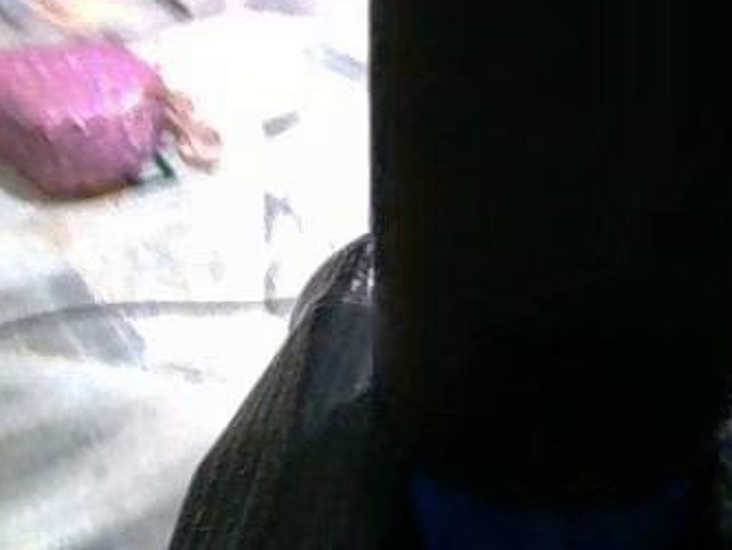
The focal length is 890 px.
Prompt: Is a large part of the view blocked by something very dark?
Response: Yes, a nearly black shape fills about the right half of the view.

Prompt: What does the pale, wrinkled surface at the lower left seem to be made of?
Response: It seems to be made of fabric.

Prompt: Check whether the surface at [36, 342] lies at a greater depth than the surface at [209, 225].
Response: Nope.

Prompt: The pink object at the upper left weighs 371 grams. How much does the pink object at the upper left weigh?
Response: 371 grams

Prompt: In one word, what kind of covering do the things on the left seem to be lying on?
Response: Sheet

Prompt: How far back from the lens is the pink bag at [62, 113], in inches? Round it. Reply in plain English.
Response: 49 inches.

